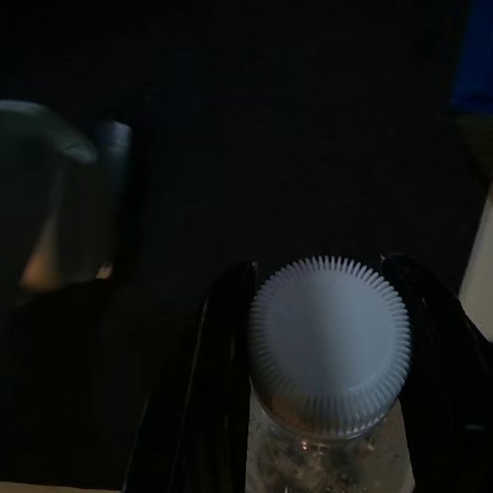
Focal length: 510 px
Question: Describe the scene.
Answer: The photo is dim, with a clear container topped by a round, ridged white cap between dark gripper fingers. A blurry greyish object is on the left against a dark background. Something blue shows at the upper right, with a pale edge below it.

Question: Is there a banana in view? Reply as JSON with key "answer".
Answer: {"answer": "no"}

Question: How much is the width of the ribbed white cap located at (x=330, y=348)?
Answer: ~2.4 centimetres.

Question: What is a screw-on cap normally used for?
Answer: It is used to close a container so its contents don't spill out.

